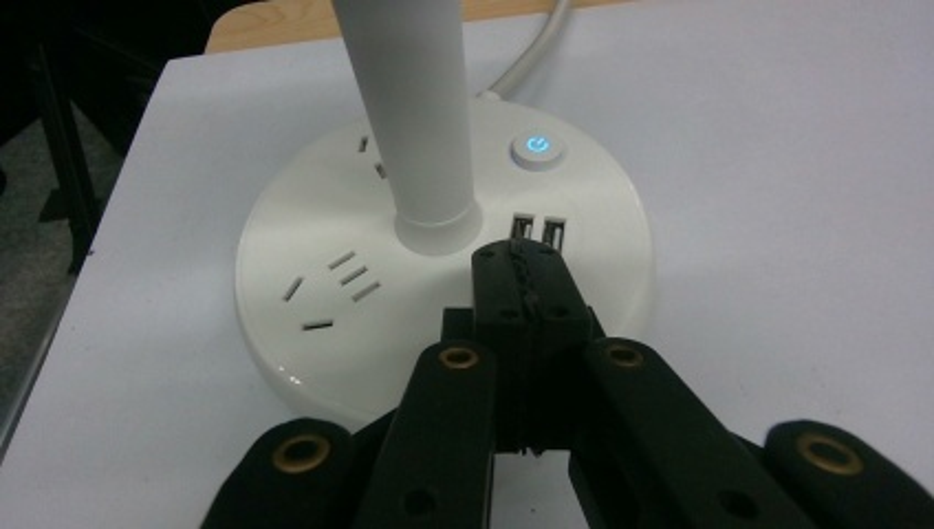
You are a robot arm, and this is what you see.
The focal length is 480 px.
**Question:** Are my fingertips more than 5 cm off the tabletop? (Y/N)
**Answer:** N.

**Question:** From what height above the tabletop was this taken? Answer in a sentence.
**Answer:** It's 13.3 cm up.

